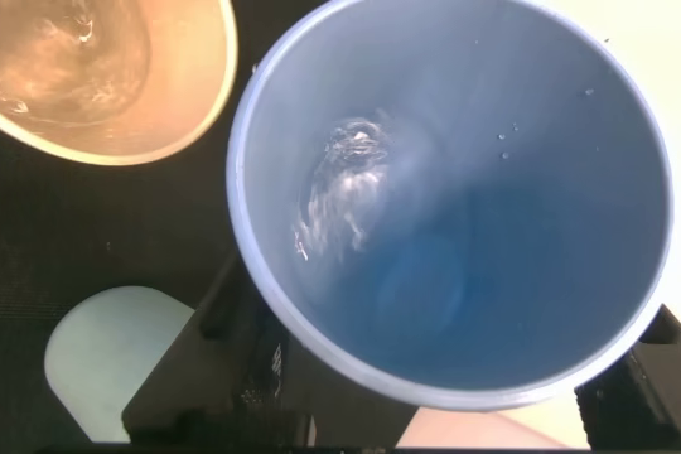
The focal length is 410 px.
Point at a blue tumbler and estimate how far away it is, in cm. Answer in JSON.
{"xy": [452, 201], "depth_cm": 13.3}
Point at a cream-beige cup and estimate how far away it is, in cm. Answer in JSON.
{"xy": [111, 76], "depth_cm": 17.8}
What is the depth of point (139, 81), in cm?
17.5
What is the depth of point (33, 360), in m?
0.201
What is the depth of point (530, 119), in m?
0.106
